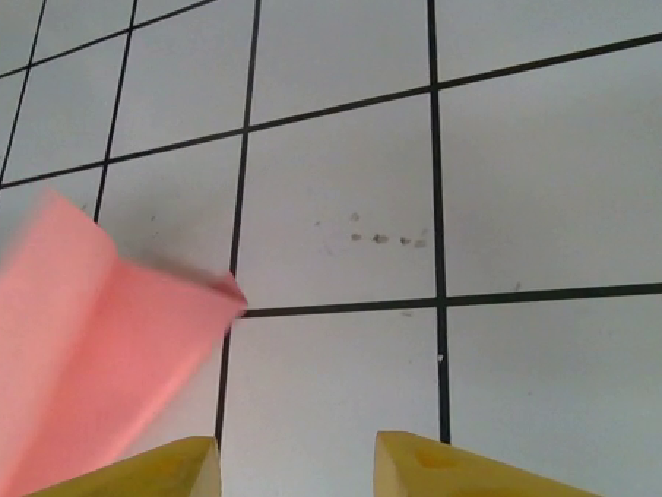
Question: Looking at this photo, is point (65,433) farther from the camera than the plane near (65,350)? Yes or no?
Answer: Yes

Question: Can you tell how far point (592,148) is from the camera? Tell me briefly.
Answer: 0.231 m from the camera.

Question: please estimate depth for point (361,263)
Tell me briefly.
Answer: Roughly 0.253 m.

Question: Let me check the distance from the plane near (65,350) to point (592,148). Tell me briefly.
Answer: roughly 0.232 m

